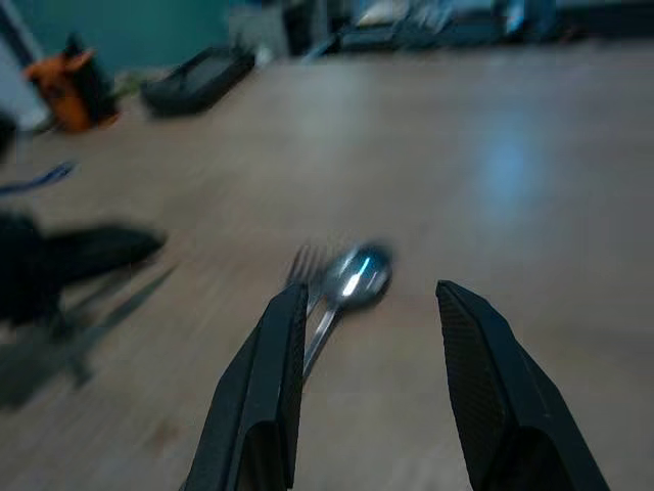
Measured from the camera, the spoon bowl at pixel (358, 277) is 0.239 m away.
As the crow flies, pixel (161, 366) to the spoon bowl at pixel (358, 277) is 0.117 m.
As far as I can tell, pixel (336, 231) is 0.296 m from the camera.
Seen from the camera, pixel (229, 455) lies at a depth of 0.062 m.
The segment joining pixel (280, 409) and pixel (43, 476) has a length of 0.187 m.
The depth at pixel (43, 476) is 0.186 m.
The camera sees pixel (161, 366) at a depth of 0.222 m.
